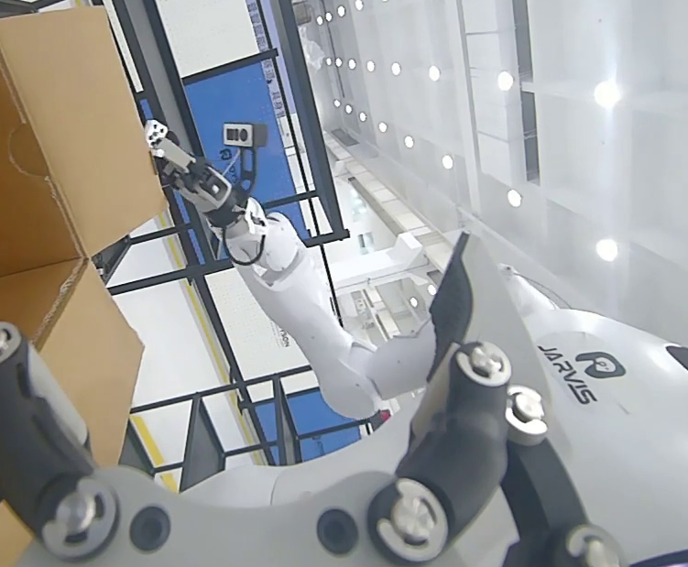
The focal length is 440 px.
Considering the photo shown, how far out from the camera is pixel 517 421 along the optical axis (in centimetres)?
9.2

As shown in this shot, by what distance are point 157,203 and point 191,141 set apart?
0.801 metres

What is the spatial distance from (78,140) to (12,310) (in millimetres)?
166

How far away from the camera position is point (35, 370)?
0.076 meters

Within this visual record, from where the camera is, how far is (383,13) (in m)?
6.150

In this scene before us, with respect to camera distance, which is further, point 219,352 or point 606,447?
point 219,352

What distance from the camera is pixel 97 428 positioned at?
1.088 feet

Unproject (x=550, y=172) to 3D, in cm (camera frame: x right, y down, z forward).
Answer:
(231.5, -126.5, 536.3)

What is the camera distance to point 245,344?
141.13 inches

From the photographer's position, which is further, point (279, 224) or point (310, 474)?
point (279, 224)

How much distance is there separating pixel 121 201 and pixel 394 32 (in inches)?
268.54

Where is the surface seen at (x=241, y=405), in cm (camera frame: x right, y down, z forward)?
(-84.7, 101.5, 371.3)

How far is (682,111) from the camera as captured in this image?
13.470 ft

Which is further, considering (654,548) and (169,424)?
(169,424)

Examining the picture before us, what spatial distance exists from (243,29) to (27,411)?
310.3cm

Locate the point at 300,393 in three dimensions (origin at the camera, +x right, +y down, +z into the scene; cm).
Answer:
(-36.2, 90.6, 379.2)

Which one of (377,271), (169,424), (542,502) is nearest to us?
(542,502)

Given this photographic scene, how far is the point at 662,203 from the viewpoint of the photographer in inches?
182.05

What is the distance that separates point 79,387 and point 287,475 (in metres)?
0.284

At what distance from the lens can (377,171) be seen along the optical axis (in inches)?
283.95

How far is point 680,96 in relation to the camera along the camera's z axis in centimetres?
409.2

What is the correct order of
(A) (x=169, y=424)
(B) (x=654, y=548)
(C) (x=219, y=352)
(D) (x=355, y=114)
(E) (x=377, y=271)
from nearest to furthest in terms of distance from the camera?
(B) (x=654, y=548)
(A) (x=169, y=424)
(C) (x=219, y=352)
(E) (x=377, y=271)
(D) (x=355, y=114)

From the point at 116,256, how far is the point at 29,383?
1.343m
